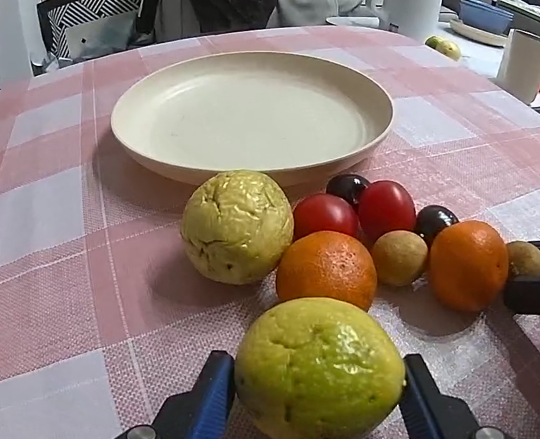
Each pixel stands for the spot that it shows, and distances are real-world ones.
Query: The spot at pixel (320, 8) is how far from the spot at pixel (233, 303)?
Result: 134.3 centimeters.
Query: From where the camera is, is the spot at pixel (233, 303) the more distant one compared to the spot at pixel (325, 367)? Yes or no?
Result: Yes.
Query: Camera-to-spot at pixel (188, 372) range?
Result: 13.2 centimeters.
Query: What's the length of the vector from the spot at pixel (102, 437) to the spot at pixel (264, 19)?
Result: 125.9 centimeters.
